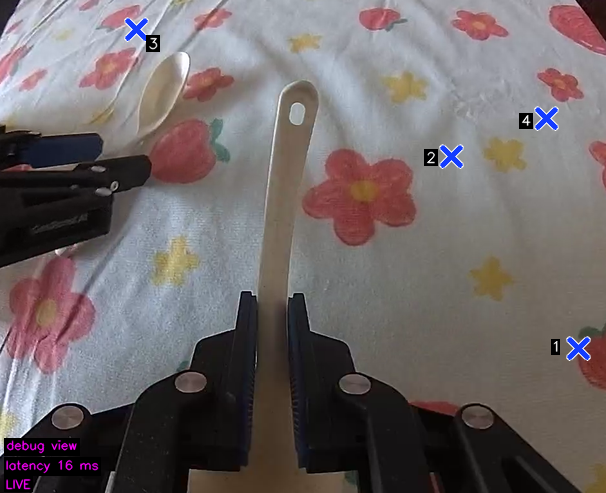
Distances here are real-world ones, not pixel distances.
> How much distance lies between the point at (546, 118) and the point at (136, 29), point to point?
346 mm.
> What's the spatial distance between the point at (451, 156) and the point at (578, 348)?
118 mm.
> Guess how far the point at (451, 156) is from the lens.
198 mm.
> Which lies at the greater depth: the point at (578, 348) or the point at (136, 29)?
The point at (136, 29).
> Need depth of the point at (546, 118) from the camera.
202 mm.
